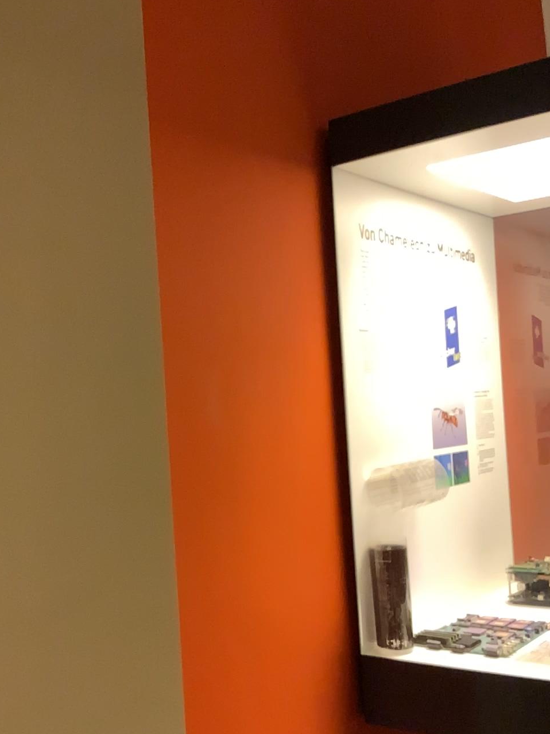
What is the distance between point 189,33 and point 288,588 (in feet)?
3.61

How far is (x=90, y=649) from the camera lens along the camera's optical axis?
1.27 m

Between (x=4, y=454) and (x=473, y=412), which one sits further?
(x=473, y=412)

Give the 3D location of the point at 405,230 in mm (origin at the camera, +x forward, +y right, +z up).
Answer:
(2370, 327, 341)

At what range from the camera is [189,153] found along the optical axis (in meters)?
1.74

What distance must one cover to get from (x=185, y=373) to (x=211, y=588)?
40 centimetres

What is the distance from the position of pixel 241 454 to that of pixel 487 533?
1.14 metres

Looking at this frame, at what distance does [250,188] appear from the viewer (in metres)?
1.89

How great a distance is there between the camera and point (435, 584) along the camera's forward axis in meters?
2.37

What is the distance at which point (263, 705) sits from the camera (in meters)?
1.77

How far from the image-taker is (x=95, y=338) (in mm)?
1314

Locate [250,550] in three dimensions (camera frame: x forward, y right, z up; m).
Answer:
(1.78, -0.05, -0.36)

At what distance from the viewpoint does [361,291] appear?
2.16 m

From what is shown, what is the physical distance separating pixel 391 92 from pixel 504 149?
1.58 ft

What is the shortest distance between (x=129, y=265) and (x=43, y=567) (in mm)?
465

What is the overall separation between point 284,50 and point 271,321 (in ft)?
1.97

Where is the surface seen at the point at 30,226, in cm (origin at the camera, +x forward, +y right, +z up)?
(124, -33, 19)

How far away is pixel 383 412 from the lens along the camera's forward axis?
2204 mm

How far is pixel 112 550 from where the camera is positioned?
132cm
